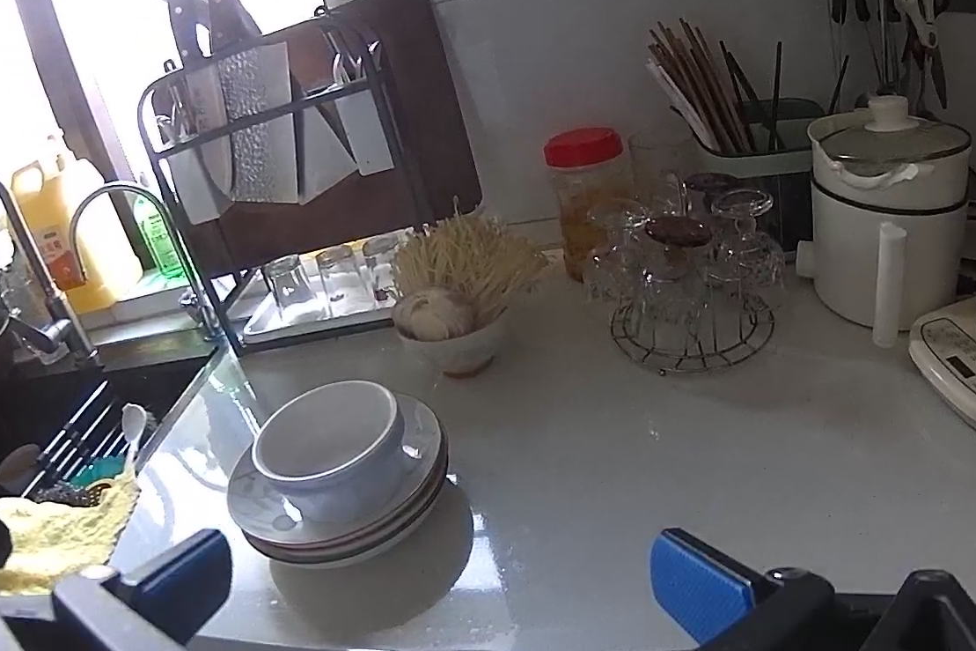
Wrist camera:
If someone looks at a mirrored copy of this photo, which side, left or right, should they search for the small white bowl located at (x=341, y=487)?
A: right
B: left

A: right

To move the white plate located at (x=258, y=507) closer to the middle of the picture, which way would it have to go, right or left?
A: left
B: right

B: right

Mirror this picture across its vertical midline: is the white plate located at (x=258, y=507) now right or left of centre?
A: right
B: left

A: right

